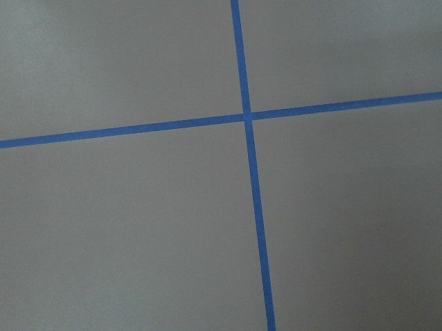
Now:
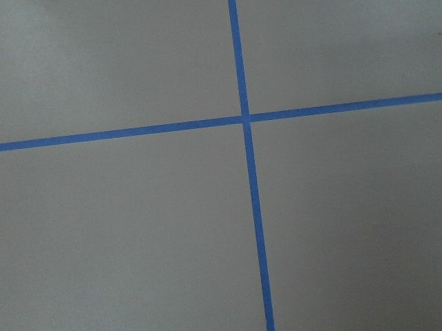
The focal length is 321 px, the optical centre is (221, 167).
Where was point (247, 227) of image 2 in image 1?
[248, 225]
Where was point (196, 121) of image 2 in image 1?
[197, 118]
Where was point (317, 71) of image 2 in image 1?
[319, 69]
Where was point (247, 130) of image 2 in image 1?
[249, 128]
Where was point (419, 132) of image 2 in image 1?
[421, 131]
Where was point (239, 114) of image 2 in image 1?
[241, 112]
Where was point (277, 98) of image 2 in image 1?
[279, 97]
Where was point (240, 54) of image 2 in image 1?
[242, 51]
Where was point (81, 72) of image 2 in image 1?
[81, 69]
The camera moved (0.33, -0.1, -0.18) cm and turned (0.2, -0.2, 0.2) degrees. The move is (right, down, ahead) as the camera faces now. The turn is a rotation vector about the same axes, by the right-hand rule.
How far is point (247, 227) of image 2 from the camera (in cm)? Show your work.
Match in image 1: (248, 225)
Lens distortion: small
Without the rotation = (248, 225) rotated by (-0.2, 0.2, -0.2) degrees = (249, 226)
Shift in x = 249 - 247 = 2 px, too small to triangulate
Estimated depth ~ 40.5 cm
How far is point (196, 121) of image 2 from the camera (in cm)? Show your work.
Match in image 1: (197, 118)
Lens distortion: small
Without the rotation = (197, 118) rotated by (-0.2, 0.2, -0.2) degrees = (198, 119)
Shift in x = 198 - 196 = 2 px, too small to triangulate
Estimated depth ~ 40.9 cm
